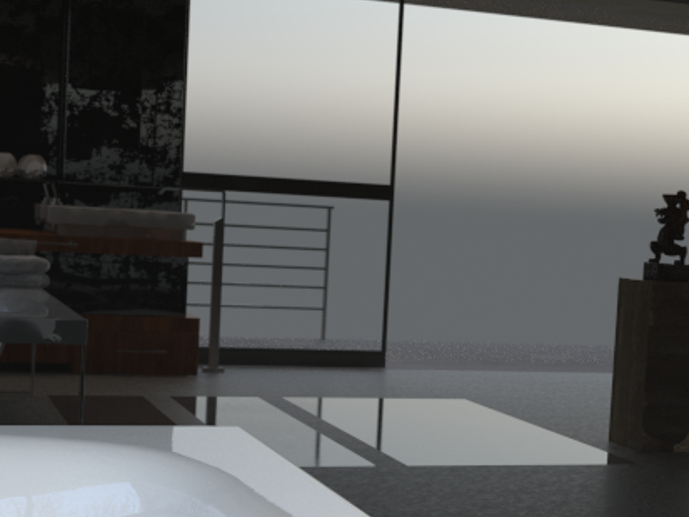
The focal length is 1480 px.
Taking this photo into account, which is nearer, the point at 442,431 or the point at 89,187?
the point at 89,187

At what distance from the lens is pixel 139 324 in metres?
3.83

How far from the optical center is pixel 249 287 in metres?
3.91

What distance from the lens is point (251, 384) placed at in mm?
3921

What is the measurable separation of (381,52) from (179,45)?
0.54 meters

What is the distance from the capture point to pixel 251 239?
3904 mm

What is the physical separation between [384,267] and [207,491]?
190cm

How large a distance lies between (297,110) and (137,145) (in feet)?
1.40

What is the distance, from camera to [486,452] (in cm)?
412

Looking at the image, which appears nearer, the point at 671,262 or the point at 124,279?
the point at 124,279

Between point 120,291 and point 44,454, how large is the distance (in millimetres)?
1414

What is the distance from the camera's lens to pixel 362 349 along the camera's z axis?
4.00 meters

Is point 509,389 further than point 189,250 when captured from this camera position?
Yes

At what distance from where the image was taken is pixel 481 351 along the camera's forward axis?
4.10 m

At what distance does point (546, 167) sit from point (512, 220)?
0.59 ft

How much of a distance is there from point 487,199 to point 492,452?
28.0 inches

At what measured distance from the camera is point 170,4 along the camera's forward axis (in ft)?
12.5

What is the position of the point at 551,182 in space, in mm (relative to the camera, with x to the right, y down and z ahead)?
(581, -213, 4138)

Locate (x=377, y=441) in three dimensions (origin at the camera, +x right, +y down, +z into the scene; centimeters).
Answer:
(9, 50, 403)

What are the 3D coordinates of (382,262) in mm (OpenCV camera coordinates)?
(105, 12, 4011)

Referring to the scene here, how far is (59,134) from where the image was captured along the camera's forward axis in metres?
3.76
